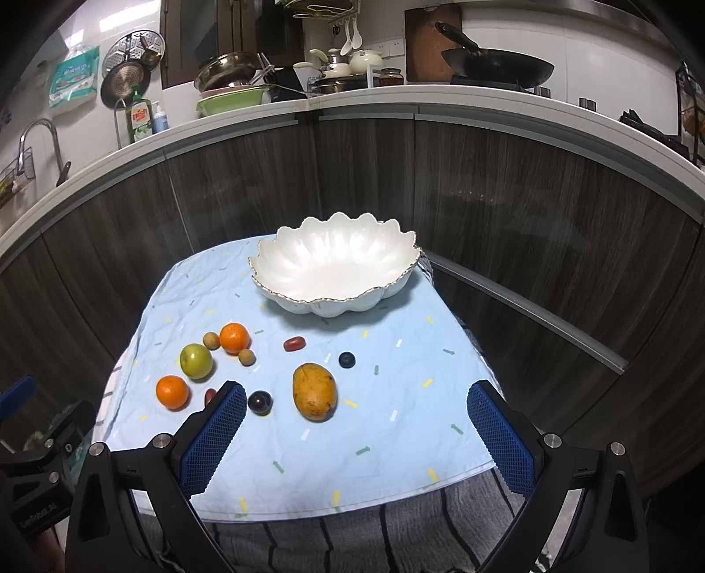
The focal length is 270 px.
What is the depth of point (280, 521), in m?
0.190
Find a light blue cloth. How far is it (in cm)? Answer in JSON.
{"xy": [396, 422], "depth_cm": 26.7}
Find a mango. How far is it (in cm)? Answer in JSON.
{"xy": [314, 391], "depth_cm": 27.1}
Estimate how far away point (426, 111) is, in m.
0.437
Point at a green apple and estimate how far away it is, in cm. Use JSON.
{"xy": [196, 361], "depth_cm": 30.3}
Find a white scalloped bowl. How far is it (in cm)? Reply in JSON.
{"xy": [335, 269], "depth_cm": 50.5}
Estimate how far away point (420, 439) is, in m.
0.249
